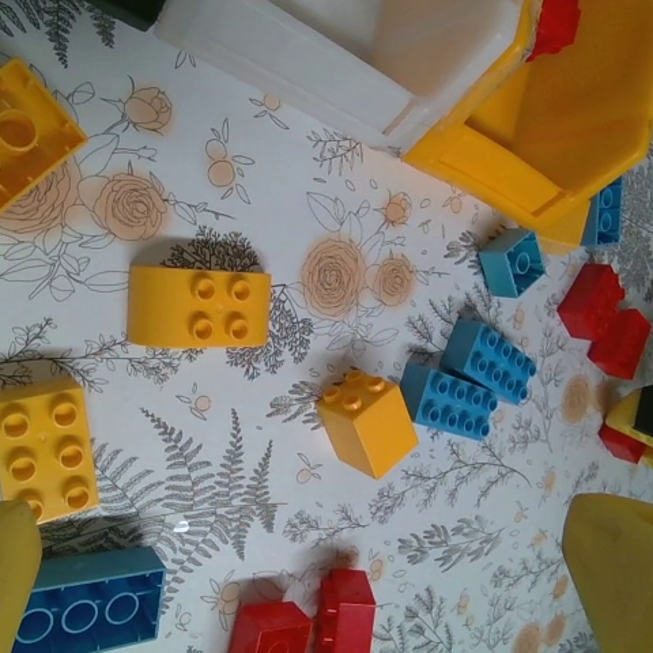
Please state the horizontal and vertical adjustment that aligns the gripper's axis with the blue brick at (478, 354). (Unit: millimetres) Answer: 107 millimetres right, 78 millimetres down
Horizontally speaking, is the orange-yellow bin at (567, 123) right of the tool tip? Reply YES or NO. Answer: YES
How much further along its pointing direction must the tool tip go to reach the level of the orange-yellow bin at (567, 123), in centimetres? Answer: 25.5 centimetres
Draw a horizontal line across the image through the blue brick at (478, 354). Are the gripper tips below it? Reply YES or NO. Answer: YES
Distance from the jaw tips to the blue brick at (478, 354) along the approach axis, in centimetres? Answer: 20.3 centimetres
